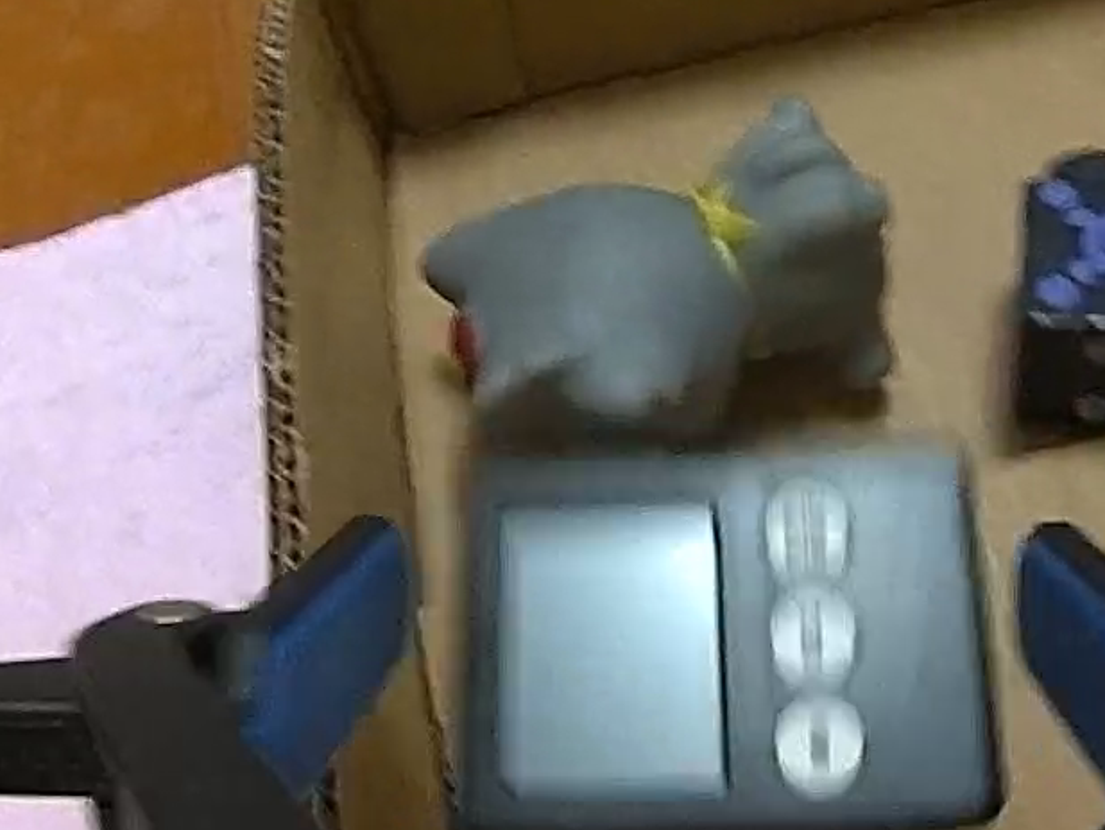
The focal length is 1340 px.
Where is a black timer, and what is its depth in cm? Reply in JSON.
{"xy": [702, 646], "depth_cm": 14.2}
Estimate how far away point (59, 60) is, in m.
0.338
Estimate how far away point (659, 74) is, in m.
0.298
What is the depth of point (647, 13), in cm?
28.3
